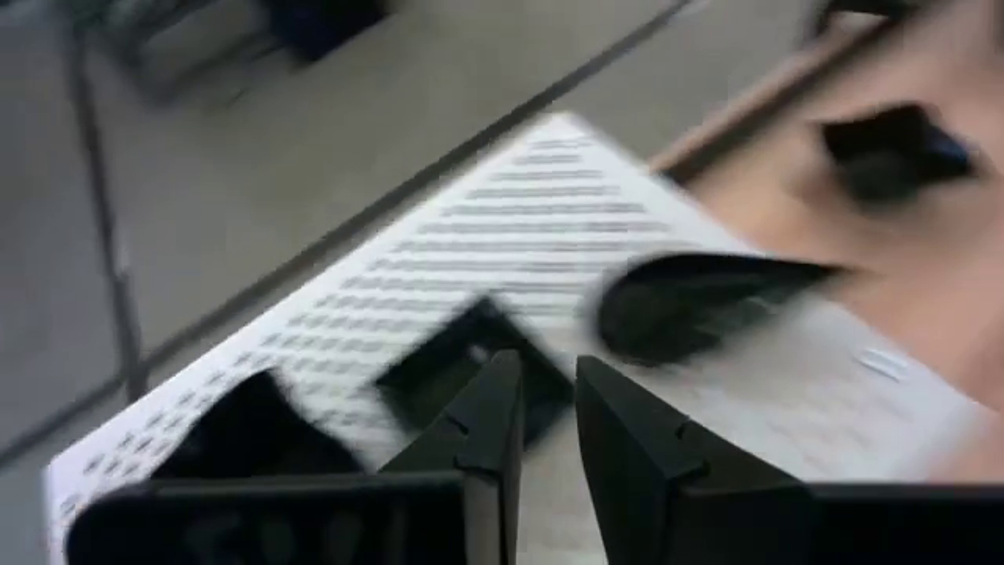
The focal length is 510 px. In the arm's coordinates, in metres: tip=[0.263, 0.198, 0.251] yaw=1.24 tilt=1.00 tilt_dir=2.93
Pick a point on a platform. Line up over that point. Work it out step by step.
Platform: at (518, 220)
Spot straight below the gripper: (582, 491)
Gap right in the picture ≈ -0.020 m
Gap up in the picture ≈ 0.129 m
Picture right, in the arm's axes = (cos(yaw), sin(yaw)) = (cos(1.24), sin(1.24)) = (0.325, 0.946)
Picture up, in the arm's axes = (-sin(yaw), cos(yaw)) = (-0.946, 0.325)
Move = gap right · picture right + gap up · picture up = -0.020 · (0.325, 0.946) + 0.129 · (-0.946, 0.325) = (-0.129, 0.023) m
Target = tip + move = (0.263, 0.198) + (-0.129, 0.023) = (0.134, 0.221) m
Length of the move = √((-0.129)² + 0.023²) = 0.131 m
Already lined up (within 0.02 m)? 0.131 ≥ 0.02, so no
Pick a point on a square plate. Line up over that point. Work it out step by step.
Square plate: at (455, 360)
Spot straight below the gripper: (582, 491)
Gap right in the picture ≈ -0.045 m
Gap up in the picture ≈ 0.048 m
Picture right, in the arm's axes = (cos(yaw), sin(yaw)) = (cos(1.24), sin(1.24)) = (0.325, 0.946)
Picture up, in the arm's axes = (-sin(yaw), cos(yaw)) = (-0.946, 0.325)
Move = gap right · picture right + gap up · picture up = -0.045 · (0.325, 0.946) + 0.048 · (-0.946, 0.325) = (-0.060, -0.027) m
Target = tip + move = (0.263, 0.198) + (-0.060, -0.027) = (0.203, 0.171) m
Length of the move = √((-0.060)² + (-0.027)²) = 0.066 m
Already lined up (within 0.02 m)? 0.066 ≥ 0.02, so no
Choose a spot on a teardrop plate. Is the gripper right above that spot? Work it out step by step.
Teardrop plate: at (700, 298)
Spot straight below the gripper: (582, 491)
Gap right in the picture ≈ 0.051 m
Gap up in the picture ≈ 0.061 m
Picture right, in the arm's axes = (cos(yaw), sin(yaw)) = (cos(1.24), sin(1.24)) = (0.325, 0.946)
Picture up, in the arm's axes = (-sin(yaw), cos(yaw)) = (-0.946, 0.325)
Move = gap right · picture right + gap up · picture up = 0.051 · (0.325, 0.946) + 0.061 · (-0.946, 0.325) = (-0.041, 0.068) m
Target = tip + move = (0.263, 0.198) + (-0.041, 0.068) = (0.222, 0.266) m
Length of the move = √((-0.041)² + 0.068²) = 0.079 m
Lined up (within 0.02 m)? 0.079 ≥ 0.02, so no
